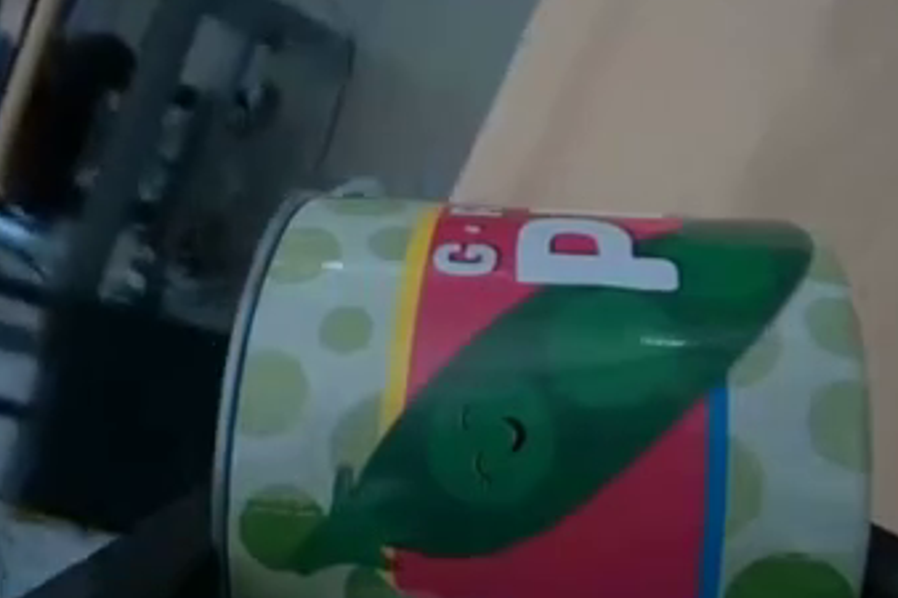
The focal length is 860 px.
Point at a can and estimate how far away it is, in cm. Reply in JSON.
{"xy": [543, 447], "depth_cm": 7.5}
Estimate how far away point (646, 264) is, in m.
0.083
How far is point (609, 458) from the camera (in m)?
0.074
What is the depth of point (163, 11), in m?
2.270
